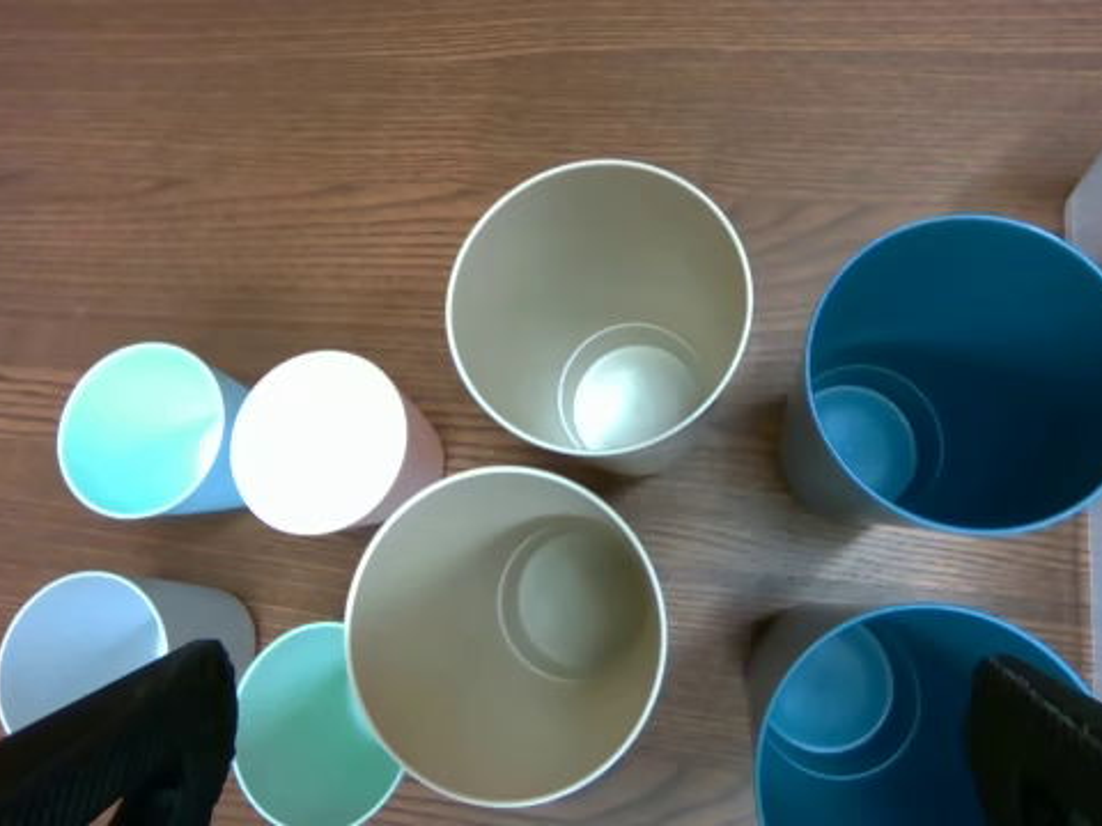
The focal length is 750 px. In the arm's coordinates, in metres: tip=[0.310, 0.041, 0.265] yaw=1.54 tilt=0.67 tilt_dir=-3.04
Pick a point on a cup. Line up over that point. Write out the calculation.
Cup: at (600, 276)
Spot straight below the gripper: (661, 598)
Error right in the image ≈ -0.022 m
Error up in the image ≈ 0.131 m
Image right, in the arm's axes = (cos(yaw), sin(yaw)) = (cos(1.54), sin(1.54)) = (0.031, 1.000)
Image up, in the arm's axes = (-sin(yaw), cos(yaw)) = (-1.000, 0.031)
Move = error right × image right + error up × image up = -0.022 × (0.031, 1.000) + 0.131 × (-1.000, 0.031) = (-0.132, -0.018) m
Target = tip + move = (0.310, 0.041) + (-0.132, -0.018) = (0.178, 0.023) m
Distance to move = √((-0.132)² + (-0.018)²) = 0.133 m
Lined up already (within 0.02 m)? 0.133 ≥ 0.02, so no
